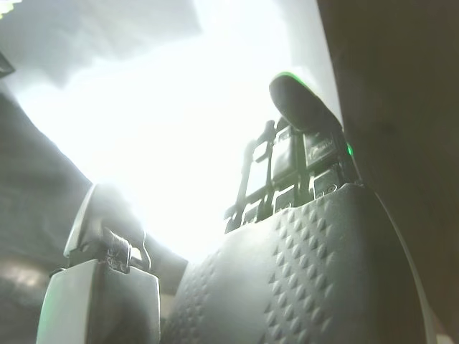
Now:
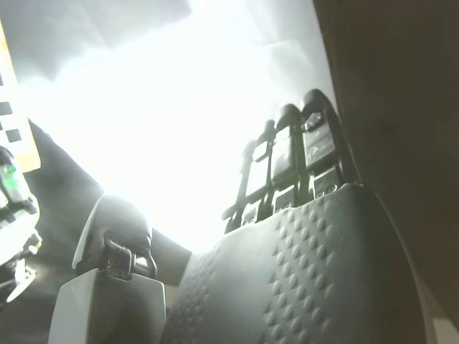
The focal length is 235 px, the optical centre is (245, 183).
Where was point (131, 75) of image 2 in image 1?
[139, 88]
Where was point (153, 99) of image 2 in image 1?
[160, 112]
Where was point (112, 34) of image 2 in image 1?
[123, 48]
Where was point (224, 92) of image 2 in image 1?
[230, 109]
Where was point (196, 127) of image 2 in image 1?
[200, 140]
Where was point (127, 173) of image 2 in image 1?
[128, 181]
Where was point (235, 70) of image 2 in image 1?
[242, 89]
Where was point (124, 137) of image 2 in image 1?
[128, 147]
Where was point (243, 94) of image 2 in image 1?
[249, 112]
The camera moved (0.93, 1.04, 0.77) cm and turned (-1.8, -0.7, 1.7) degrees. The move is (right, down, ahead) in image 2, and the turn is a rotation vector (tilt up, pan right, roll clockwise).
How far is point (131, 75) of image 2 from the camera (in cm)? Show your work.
Match in image 1: (139, 88)
Lens distortion: small
Without the rotation = (139, 88) rotated by (1.8, 0.7, -1.7) degrees = (138, 83)
Disparity in y = 83 - 75 = 8 px, too small to triangulate
Estimated depth: about 40.1 cm
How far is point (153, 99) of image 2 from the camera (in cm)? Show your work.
Match in image 1: (160, 112)
Lens distortion: small
Without the rotation = (160, 112) rotated by (1.8, 0.7, -1.7) degrees = (160, 107)
Disparity in y = 107 - 99 = 8 px, too small to triangulate
Estimated depth: about 42.4 cm
